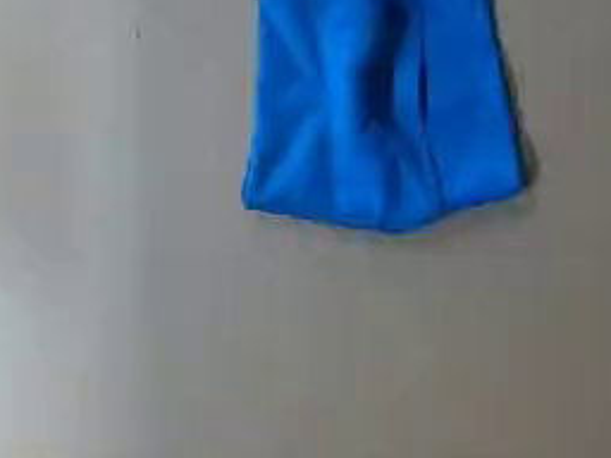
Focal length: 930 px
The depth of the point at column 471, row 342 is 0.572 m.
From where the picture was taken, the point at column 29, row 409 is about 0.596 m away.
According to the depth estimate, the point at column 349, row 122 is 0.527 m from the camera.
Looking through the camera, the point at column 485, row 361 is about 0.574 m away.
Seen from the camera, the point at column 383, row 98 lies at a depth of 0.533 m.
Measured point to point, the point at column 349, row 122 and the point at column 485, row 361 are 0.175 m apart.
